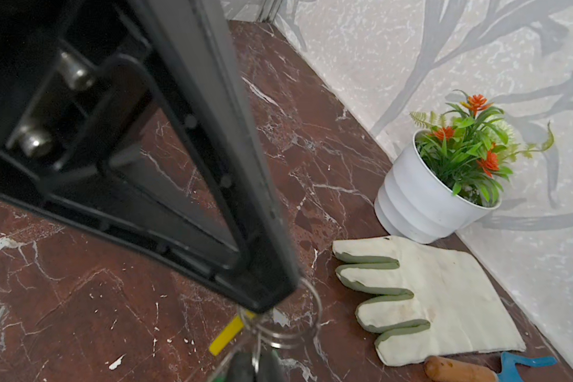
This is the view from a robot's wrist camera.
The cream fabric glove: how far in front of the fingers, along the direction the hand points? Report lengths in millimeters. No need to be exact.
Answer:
Approximately 243 millimeters.
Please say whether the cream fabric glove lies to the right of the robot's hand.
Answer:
Yes.
